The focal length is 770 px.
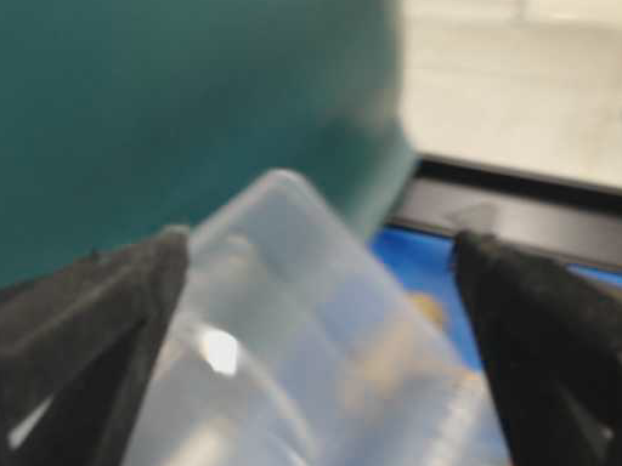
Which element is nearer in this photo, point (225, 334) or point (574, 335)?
point (574, 335)

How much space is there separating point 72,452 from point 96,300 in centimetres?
2.8

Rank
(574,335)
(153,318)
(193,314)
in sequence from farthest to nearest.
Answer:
(193,314) > (153,318) > (574,335)

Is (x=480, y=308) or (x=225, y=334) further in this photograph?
(x=225, y=334)

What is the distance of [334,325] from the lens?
1.697 ft

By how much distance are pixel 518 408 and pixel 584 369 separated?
0.034m

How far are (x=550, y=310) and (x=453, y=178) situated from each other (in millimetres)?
777

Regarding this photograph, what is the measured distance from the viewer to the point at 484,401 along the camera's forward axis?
0.469 metres

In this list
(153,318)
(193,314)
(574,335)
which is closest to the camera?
(574,335)

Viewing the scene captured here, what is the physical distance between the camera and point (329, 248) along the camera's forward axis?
0.508 m

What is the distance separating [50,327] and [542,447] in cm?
7.8

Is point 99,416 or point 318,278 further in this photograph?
point 318,278

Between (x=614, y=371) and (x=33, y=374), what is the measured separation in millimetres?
71

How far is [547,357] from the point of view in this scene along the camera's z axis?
0.113m

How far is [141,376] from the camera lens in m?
0.141

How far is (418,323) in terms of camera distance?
50.1cm

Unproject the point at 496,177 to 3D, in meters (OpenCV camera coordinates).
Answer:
(0.204, -0.061, 0.852)

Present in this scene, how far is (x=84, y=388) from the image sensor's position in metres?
0.135

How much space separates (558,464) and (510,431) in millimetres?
11

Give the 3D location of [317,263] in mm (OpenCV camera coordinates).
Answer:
(4, 20, 510)

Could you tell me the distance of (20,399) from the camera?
9.4cm

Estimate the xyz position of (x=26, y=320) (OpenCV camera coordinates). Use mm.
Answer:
(-39, 12, 105)

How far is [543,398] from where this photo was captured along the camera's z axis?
0.432ft
